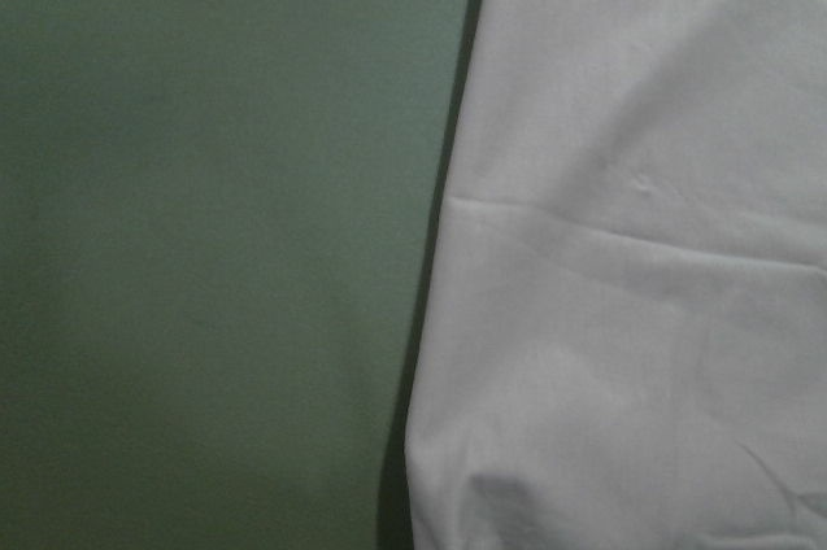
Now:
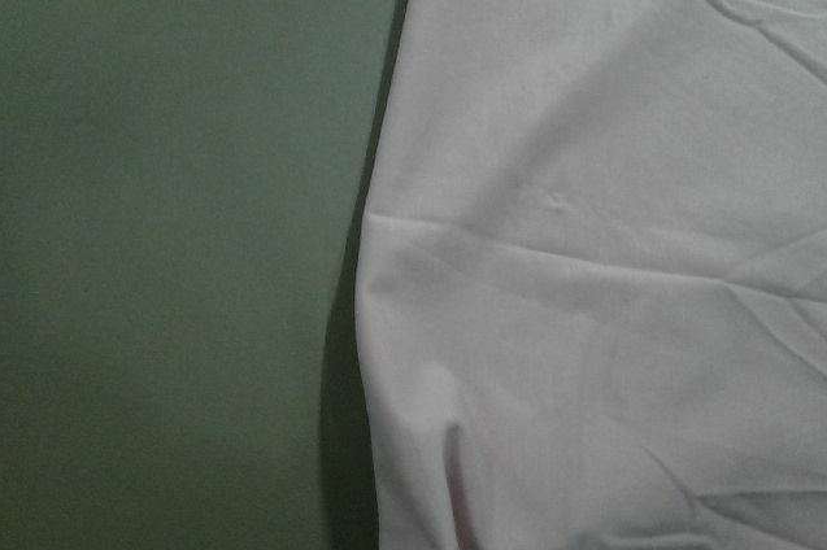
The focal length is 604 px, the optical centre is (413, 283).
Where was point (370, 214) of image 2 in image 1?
[450, 198]
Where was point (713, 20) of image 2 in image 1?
out of view
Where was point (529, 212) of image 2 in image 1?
[614, 194]
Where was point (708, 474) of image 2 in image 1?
[806, 471]
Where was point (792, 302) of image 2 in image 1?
out of view
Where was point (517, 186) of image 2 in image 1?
[602, 167]
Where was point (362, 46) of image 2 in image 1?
[440, 22]
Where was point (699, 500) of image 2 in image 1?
[798, 498]
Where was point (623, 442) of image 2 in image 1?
[718, 438]
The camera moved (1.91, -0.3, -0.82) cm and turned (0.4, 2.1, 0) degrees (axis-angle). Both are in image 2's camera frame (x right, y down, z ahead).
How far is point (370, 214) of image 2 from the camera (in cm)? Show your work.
Same point in image 1: (450, 198)
Lens distortion: small
Corrected for the turn = (450, 198) rotated by (-0.4, -2.1, 0) degrees = (428, 202)
Disparity in x = 428 - 370 = 58 px
Pixels from centre = 428 - 413 = 15 px
Depth = (focal length * move right - pixels from centre * move ahead) / disparity = (604 * 1.91 - 15 * (-0.82)) / 58 = (1153.64 - (-12.3)) / 58 = 1165.94 / 58 = 20.1 cm
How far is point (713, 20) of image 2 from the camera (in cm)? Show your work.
Same point in image 1: out of view, so can't triangulate
Estimated depth ~ 25.0 cm
